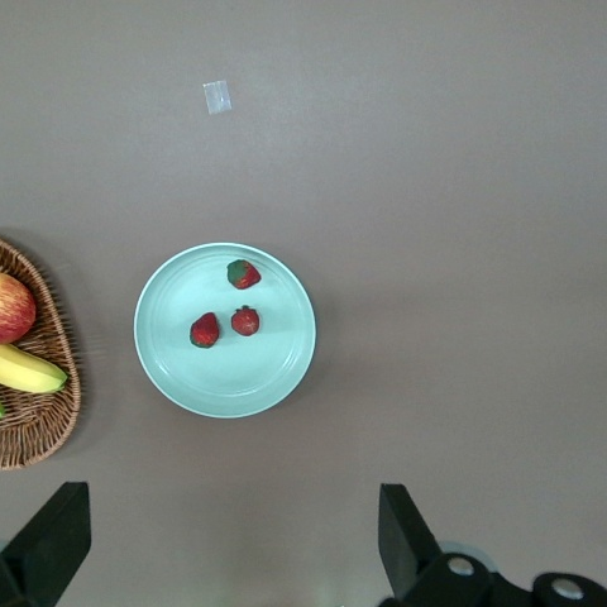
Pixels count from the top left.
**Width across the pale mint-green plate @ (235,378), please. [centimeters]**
19.8

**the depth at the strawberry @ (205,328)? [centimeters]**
53.0

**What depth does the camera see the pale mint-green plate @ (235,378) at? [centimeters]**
56.7

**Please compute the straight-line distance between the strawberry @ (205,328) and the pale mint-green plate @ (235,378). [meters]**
0.077

